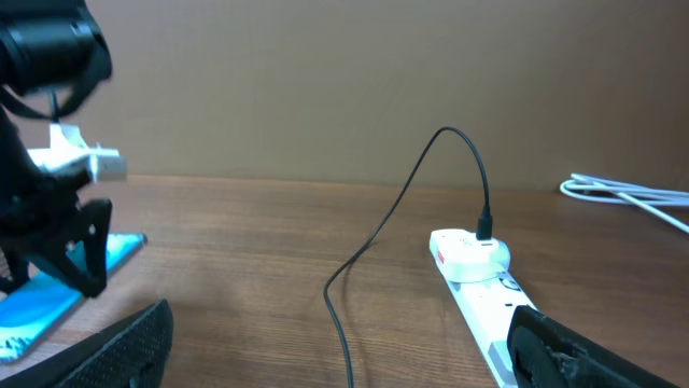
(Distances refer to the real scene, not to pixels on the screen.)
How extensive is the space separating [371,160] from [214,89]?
301 mm

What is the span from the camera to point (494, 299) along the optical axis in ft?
1.082

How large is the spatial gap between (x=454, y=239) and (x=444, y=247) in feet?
0.047

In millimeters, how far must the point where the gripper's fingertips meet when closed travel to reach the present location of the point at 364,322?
262

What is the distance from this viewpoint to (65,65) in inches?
9.35

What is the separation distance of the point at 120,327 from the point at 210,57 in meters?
0.593

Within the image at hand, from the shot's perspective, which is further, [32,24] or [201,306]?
[201,306]

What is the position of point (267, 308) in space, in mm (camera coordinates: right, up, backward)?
(-75, -118, -356)

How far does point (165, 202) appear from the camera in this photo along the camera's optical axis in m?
0.577

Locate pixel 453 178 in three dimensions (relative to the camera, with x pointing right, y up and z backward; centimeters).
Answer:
(20.3, 2.6, -62.9)

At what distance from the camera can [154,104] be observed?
628 mm

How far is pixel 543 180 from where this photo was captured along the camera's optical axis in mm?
614

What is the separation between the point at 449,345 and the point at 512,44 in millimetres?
451

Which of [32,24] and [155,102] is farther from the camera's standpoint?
[155,102]

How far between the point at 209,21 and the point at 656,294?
69.7 cm

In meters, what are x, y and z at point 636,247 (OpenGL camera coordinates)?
(0.389, -0.071, -0.455)

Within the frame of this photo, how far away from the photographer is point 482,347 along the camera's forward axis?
11.90 inches

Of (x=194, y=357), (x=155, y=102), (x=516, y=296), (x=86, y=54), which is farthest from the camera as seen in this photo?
(x=155, y=102)

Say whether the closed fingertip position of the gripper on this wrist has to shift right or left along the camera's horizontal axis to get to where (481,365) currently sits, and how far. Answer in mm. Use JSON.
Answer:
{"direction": "right", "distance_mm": 119}

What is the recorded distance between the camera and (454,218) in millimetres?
524

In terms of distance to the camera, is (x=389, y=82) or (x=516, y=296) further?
(x=389, y=82)

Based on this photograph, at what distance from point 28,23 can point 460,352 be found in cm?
40.3

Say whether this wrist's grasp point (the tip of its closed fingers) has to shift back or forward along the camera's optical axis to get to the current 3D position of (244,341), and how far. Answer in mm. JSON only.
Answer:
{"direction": "forward", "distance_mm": 224}

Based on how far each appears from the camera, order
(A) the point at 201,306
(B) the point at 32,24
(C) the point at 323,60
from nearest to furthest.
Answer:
(B) the point at 32,24, (A) the point at 201,306, (C) the point at 323,60

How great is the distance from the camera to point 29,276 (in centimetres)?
31.6

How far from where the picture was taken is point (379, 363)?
29.7cm

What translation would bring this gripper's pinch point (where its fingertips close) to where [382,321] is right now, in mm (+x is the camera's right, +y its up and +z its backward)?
(41, -91, -246)
